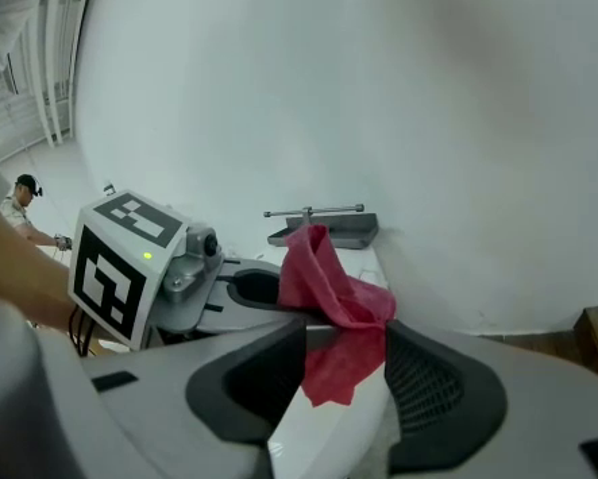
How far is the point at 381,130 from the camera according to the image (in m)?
0.362

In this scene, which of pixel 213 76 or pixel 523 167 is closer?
pixel 523 167

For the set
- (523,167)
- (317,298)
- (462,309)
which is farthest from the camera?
(462,309)

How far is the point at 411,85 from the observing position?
281 millimetres

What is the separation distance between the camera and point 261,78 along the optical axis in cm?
43.2

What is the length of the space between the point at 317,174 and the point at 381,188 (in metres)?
0.167

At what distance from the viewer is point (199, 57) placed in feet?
1.583

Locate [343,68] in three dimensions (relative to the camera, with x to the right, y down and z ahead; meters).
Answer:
(0.077, -0.353, 0.327)

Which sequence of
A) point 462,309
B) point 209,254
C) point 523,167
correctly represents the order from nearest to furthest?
point 209,254, point 523,167, point 462,309

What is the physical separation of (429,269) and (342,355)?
1.511 ft

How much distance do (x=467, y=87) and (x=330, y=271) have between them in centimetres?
40.7

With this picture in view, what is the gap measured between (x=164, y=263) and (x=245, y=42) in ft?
1.933

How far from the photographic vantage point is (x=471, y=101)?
232 mm

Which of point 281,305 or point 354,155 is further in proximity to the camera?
point 354,155

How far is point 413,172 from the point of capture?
14.59 inches

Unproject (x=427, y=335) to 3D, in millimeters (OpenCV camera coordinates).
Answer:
(53, 43, 73)

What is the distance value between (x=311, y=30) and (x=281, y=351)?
540 millimetres

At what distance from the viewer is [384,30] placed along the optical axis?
0.797ft

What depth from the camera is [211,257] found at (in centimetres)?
16.9

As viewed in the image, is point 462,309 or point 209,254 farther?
point 462,309

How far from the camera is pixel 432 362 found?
6.2 cm

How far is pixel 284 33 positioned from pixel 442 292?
793 mm

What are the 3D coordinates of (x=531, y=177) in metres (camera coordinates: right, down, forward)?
(0.448, -0.112, 0.226)
